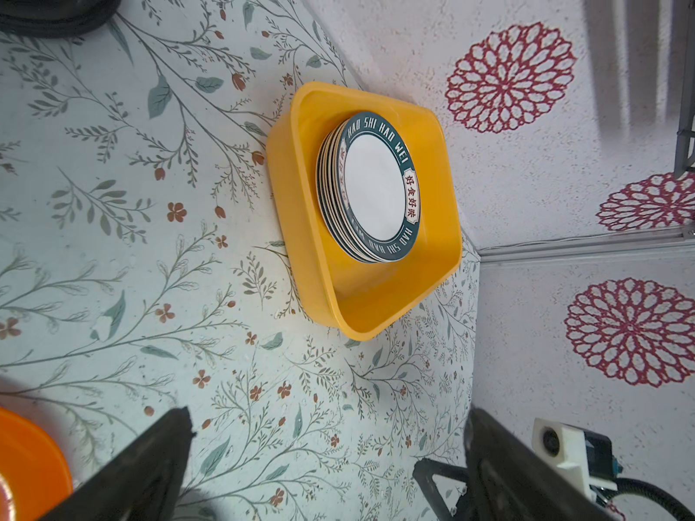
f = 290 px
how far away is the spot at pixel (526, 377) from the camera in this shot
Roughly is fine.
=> 71 cm
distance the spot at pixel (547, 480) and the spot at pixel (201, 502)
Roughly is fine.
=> 28 cm
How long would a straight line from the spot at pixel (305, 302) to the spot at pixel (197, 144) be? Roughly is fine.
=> 18 cm
